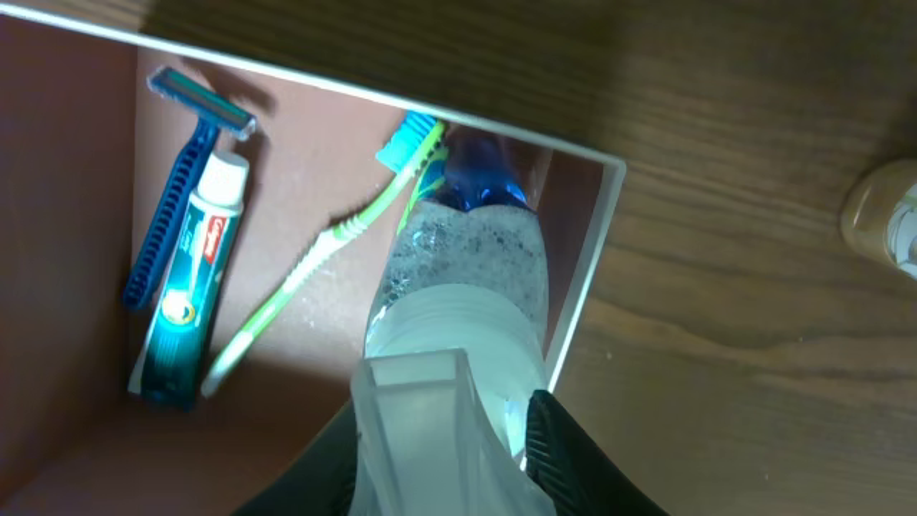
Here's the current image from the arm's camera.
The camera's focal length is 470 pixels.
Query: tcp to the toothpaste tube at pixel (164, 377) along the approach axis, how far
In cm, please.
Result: approximately 11.5 centimetres
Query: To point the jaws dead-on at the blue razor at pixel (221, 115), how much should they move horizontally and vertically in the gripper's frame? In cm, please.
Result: left: 9.5 centimetres and up: 4.5 centimetres
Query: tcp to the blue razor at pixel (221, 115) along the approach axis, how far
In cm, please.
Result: approximately 12.2 centimetres
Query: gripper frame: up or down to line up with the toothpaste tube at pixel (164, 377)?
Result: down
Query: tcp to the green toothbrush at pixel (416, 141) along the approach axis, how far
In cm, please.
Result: approximately 12.7 centimetres
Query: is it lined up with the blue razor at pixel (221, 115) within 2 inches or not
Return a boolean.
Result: false
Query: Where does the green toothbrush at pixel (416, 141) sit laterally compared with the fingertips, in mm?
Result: left: 17 millimetres
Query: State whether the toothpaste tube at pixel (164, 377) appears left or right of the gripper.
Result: left
